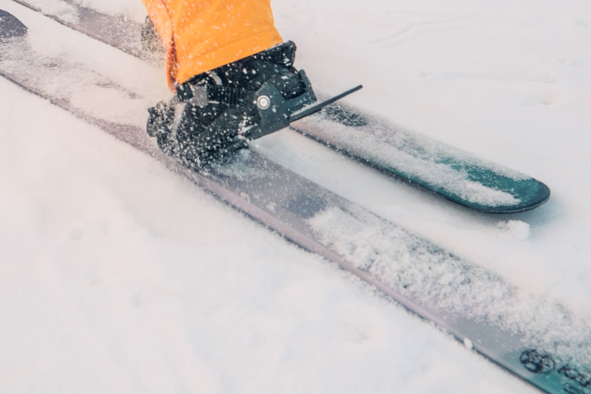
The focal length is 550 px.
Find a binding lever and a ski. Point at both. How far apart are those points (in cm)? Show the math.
Binding lever: at (285, 108), depth ≈ 82.0 cm
Ski: at (325, 125), depth ≈ 109.5 cm
Gap across the image ≈ 9.7 cm
Depth gap = 109.5 - 82.0 = 27.5 cm
Distance = √(gap across the image² + depth gap²) = √(9.7² + 27.5²) = 29.2 cm
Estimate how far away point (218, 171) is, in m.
0.983
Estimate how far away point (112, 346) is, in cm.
75.9
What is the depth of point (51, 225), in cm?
91.2
